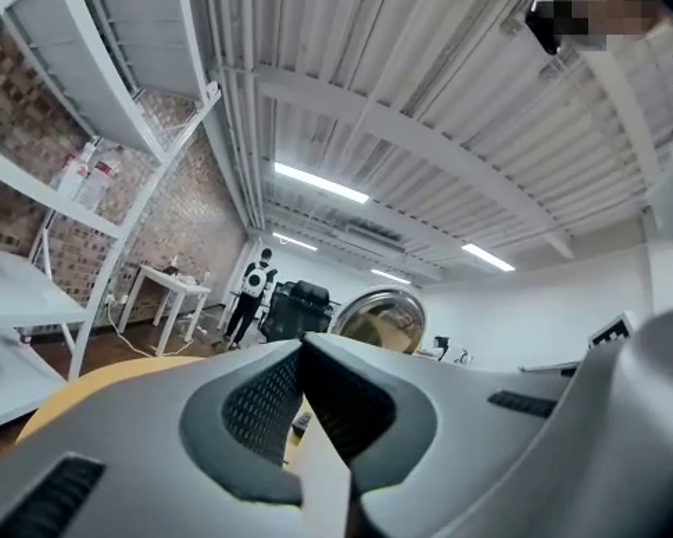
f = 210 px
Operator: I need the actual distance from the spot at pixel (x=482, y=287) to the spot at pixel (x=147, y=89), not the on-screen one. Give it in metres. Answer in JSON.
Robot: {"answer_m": 5.551}
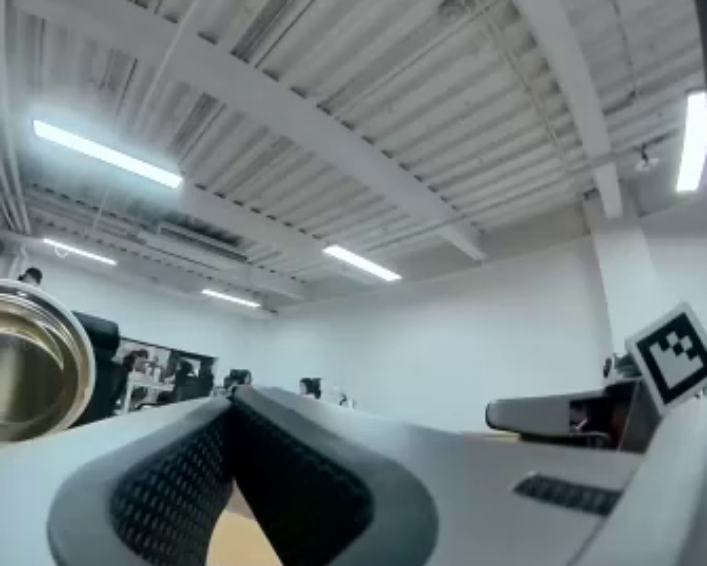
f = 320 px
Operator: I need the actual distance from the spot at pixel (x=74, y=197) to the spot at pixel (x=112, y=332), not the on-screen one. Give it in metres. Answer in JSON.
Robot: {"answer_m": 3.007}
